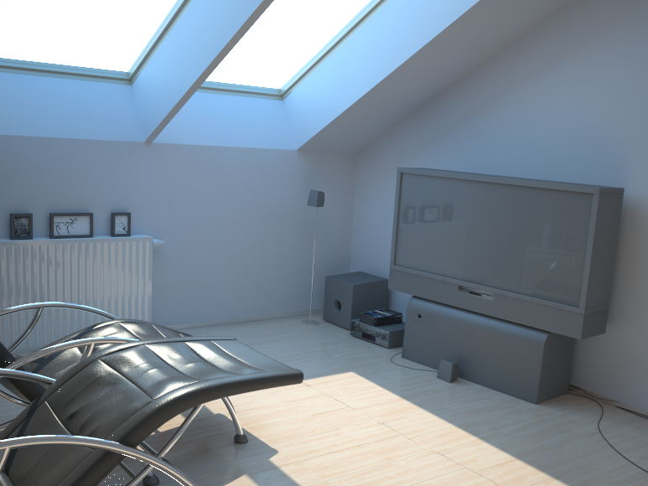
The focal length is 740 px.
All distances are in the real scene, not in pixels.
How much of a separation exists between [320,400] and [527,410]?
1.33m

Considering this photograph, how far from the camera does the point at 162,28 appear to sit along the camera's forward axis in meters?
5.34

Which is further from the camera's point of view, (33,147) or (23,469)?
(33,147)

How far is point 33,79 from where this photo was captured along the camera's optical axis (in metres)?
5.44

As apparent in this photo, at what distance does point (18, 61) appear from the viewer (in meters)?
5.41

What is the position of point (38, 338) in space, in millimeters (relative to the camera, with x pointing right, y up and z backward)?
(-2026, -685, -5359)

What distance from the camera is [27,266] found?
17.2ft

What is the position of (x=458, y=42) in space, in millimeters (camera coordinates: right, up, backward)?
(957, 1420, -5292)

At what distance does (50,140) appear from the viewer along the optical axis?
533cm

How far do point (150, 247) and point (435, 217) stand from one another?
218 centimetres

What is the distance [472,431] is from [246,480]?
4.76ft

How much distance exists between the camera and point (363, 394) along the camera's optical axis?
4819 millimetres

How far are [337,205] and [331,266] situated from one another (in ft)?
1.86

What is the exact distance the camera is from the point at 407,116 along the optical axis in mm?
6369

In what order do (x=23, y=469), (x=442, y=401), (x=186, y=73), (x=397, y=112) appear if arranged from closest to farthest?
1. (x=23, y=469)
2. (x=442, y=401)
3. (x=186, y=73)
4. (x=397, y=112)

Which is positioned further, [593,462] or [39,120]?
[39,120]

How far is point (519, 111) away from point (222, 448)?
322cm

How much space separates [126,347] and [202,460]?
34.5 inches

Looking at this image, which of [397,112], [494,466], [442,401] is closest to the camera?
[494,466]

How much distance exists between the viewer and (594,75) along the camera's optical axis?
4.91m

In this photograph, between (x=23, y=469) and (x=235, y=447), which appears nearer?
(x=23, y=469)

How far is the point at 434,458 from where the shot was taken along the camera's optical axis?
3.87 metres

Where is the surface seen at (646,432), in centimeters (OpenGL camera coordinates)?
(196, -115, -440)
